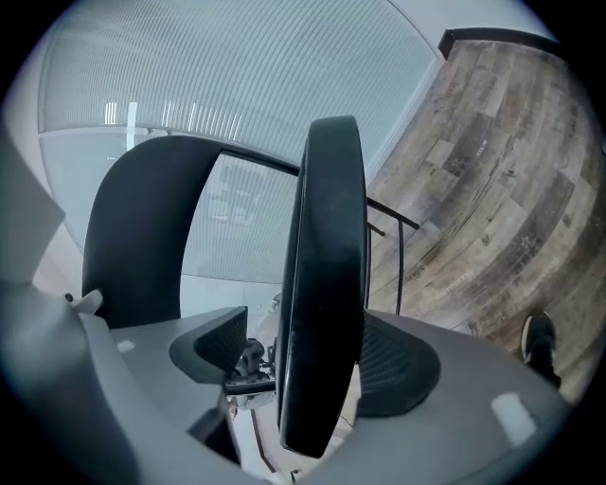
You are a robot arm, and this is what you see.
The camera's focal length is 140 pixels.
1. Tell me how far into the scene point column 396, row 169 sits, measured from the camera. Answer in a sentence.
Point column 396, row 169 appears at a camera distance of 66.6 cm.
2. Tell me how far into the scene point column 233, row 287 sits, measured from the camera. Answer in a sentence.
Point column 233, row 287 appears at a camera distance of 143.6 cm.
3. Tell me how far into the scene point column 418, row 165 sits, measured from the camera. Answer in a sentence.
Point column 418, row 165 appears at a camera distance of 54.6 cm.
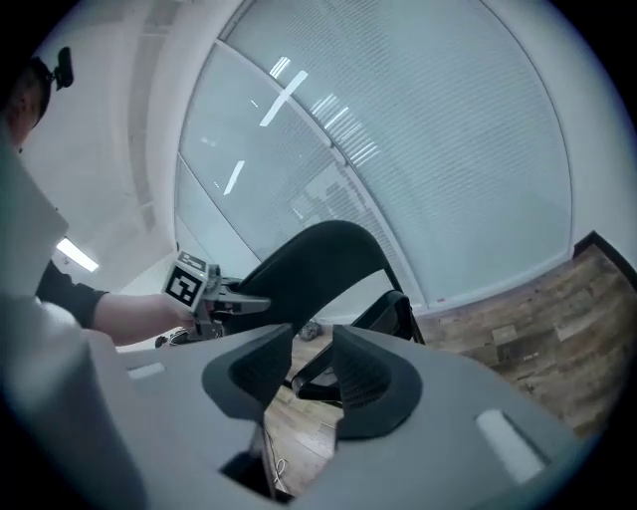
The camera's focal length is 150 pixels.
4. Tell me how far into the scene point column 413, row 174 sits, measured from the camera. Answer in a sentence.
Point column 413, row 174 appears at a camera distance of 57.2 cm.
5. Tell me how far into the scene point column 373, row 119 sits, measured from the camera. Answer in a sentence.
Point column 373, row 119 appears at a camera distance of 50.8 cm.
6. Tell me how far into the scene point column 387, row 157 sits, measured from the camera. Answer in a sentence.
Point column 387, row 157 appears at a camera distance of 58.3 cm.
